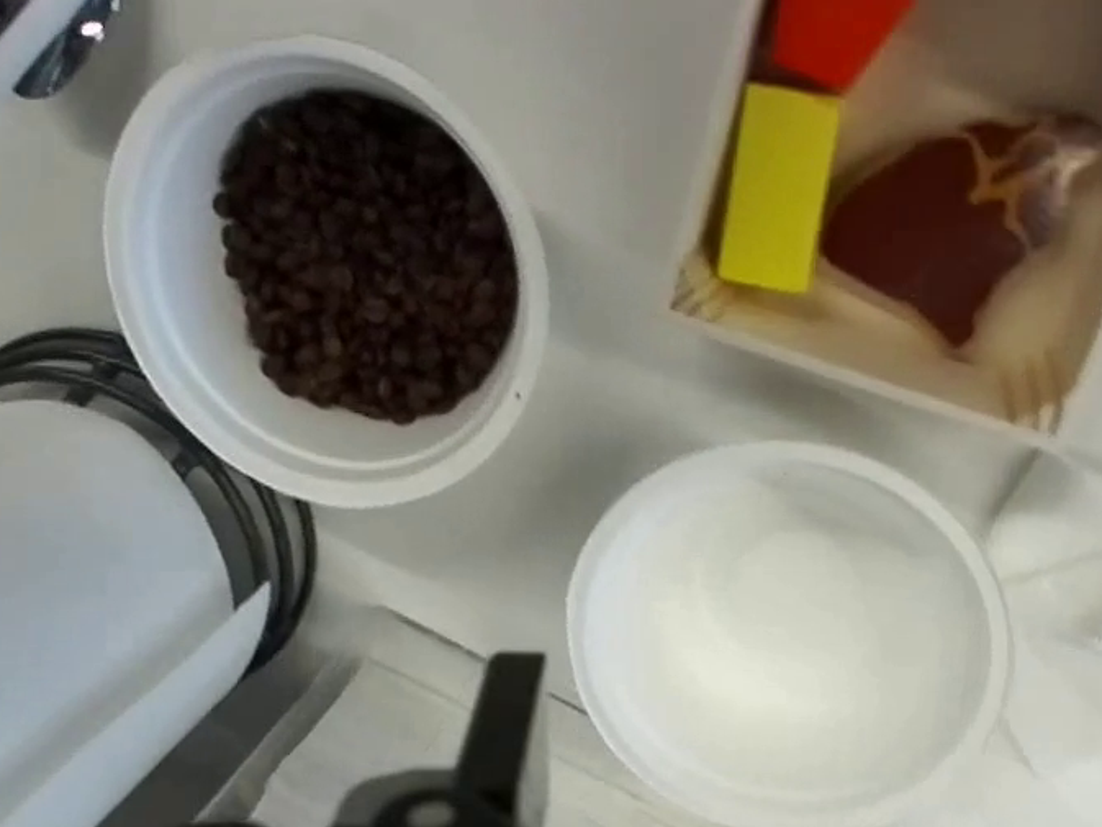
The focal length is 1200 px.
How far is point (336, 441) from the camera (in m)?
0.439
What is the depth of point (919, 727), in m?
0.444
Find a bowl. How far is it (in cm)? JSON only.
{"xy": [349, 462], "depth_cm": 43.2}
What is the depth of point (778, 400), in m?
0.436
